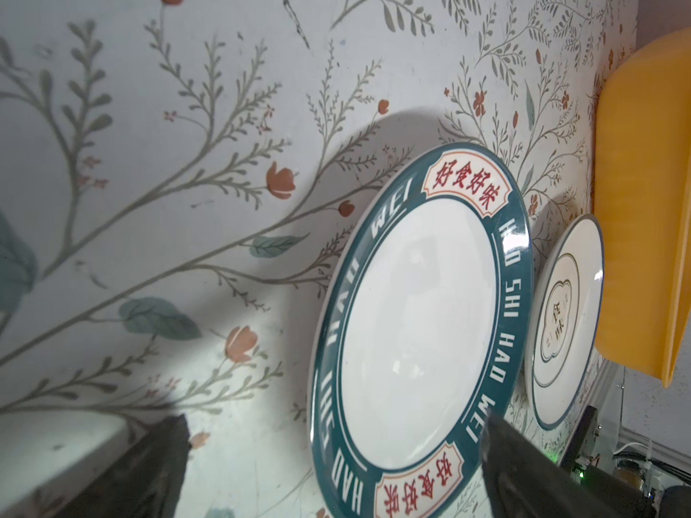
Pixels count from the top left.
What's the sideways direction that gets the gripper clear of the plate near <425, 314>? Left
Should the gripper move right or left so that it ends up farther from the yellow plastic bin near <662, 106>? Left
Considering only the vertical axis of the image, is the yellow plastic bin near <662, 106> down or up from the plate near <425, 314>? Up
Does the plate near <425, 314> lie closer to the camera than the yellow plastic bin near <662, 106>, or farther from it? Closer
